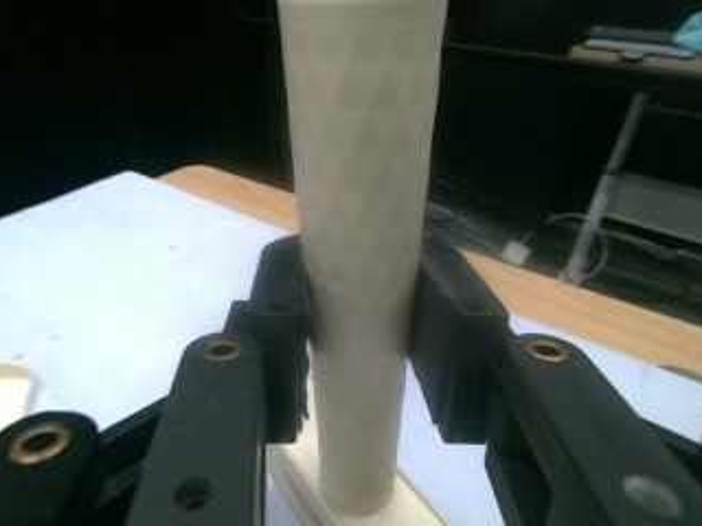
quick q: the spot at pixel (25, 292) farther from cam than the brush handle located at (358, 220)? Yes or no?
Yes.
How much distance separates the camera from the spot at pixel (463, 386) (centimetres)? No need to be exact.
~8 cm.
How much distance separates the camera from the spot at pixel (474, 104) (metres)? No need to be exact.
~1.74 m.
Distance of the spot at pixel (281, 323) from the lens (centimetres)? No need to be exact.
~7 cm.
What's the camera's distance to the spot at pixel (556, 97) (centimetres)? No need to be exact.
~151 cm.
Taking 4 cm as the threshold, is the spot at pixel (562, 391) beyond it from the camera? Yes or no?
Yes.
